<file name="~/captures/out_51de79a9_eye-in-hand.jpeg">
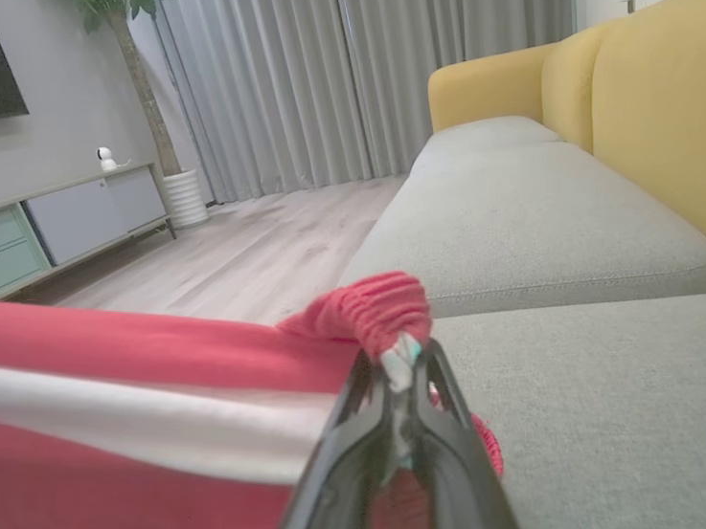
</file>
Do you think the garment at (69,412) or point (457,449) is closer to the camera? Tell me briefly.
Point (457,449), by the look of it.
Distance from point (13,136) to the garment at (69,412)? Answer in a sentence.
That's roughly 3.101m.
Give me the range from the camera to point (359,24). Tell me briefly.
3.568m.
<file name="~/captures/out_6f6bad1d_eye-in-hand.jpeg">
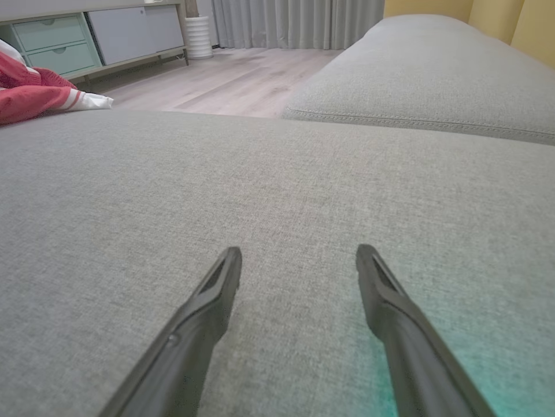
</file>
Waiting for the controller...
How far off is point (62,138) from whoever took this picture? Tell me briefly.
About 0.280m.
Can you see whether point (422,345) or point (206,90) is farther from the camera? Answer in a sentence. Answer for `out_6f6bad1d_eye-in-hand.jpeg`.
The more distant is point (206,90).
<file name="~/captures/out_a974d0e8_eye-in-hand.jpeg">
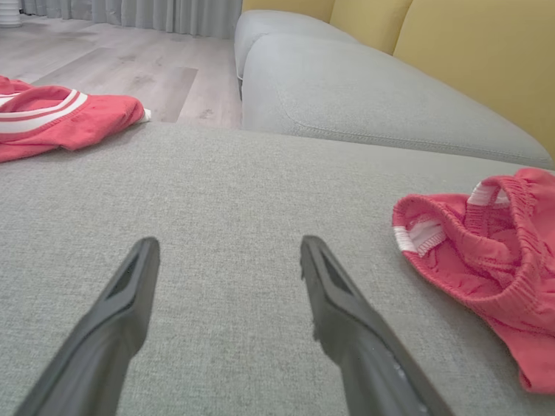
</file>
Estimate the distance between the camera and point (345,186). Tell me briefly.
0.343m or so.
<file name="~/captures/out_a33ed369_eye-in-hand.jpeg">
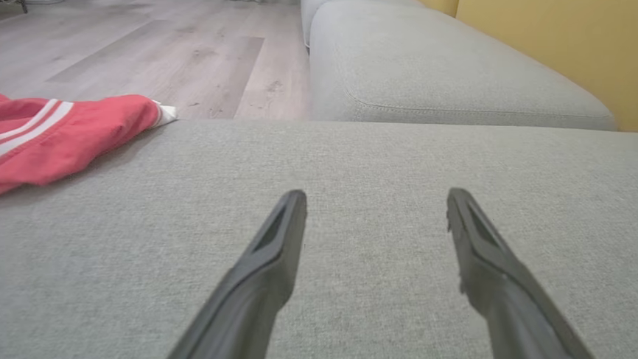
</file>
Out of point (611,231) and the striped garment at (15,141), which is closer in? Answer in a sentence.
Point (611,231) is in front.
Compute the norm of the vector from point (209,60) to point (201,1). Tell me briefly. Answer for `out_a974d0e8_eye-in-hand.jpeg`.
Around 1.213m, point to point.
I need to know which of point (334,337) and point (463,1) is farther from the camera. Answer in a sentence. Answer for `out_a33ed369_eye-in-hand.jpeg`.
Point (463,1), it's more distant.
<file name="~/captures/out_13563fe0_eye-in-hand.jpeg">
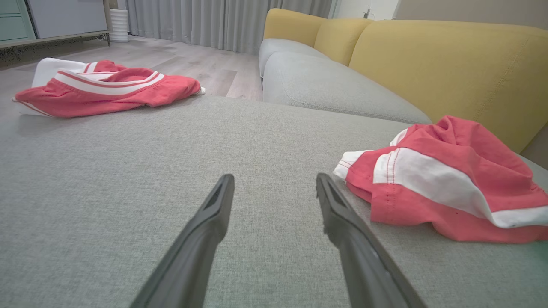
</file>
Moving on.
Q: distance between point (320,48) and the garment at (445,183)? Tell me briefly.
Roughly 2.481m in a straight line.
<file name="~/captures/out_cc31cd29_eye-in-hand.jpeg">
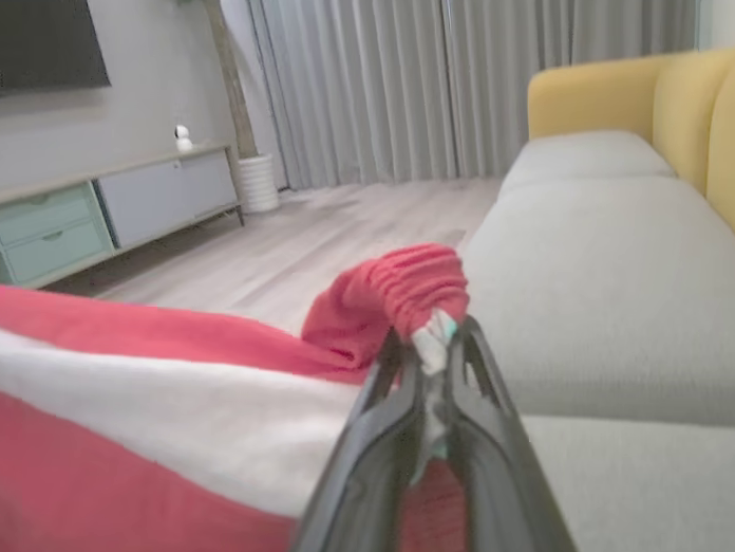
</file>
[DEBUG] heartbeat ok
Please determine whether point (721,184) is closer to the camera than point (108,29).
yes
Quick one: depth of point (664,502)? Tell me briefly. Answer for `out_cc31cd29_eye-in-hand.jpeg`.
About 0.344m.
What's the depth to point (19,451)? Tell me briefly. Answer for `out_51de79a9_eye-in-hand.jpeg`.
Around 0.112m.
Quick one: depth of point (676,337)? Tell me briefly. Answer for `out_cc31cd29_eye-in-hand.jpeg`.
0.591m.
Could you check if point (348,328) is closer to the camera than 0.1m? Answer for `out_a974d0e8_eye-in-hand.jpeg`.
yes
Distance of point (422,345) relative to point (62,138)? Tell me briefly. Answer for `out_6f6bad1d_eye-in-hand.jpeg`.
~0.336m
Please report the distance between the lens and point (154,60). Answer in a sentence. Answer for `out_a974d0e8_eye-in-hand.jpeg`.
It's roughly 2.297m from the lens.
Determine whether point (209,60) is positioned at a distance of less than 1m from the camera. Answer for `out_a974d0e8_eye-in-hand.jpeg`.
no
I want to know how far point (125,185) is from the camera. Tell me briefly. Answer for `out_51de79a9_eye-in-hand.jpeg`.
Approximately 2.847m.
